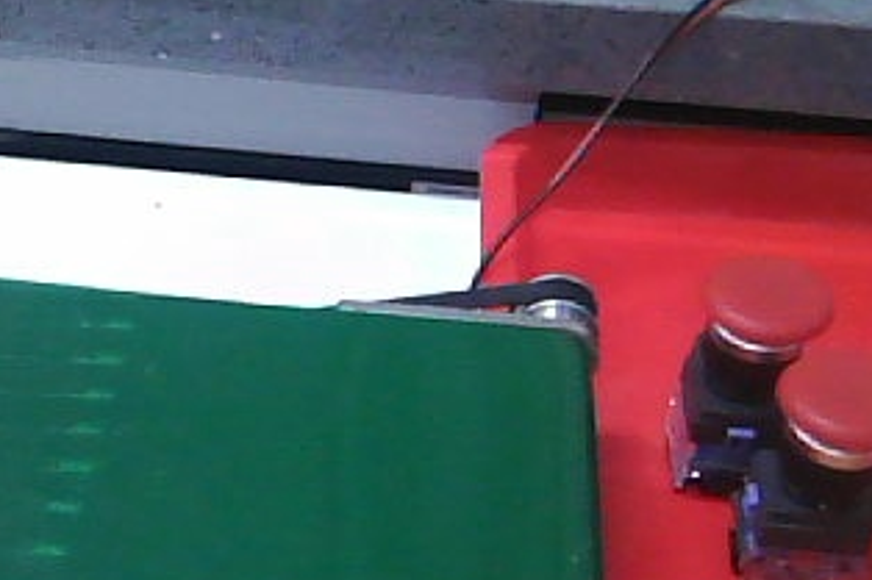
Prompt: Pushing the red button at (770, 301) rightward: does that bring it nearer the image centre?
[A] yes
[B] no
Response: [B] no

Prompt: To remove the red button at (770, 301) from the shot by discarding one half, left or right, which half goes?
[A] left
[B] right
Response: [B] right

